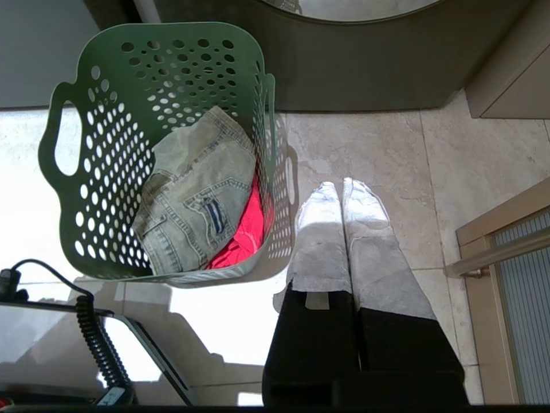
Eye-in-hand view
camera-to-surface at 391,133 distance:
932 millimetres
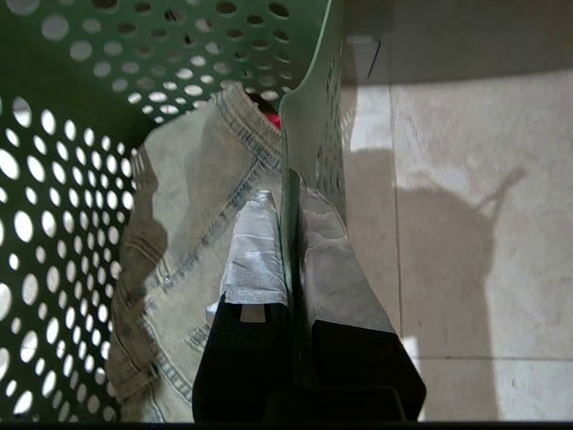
camera-to-surface at 560,182 distance:
588 millimetres
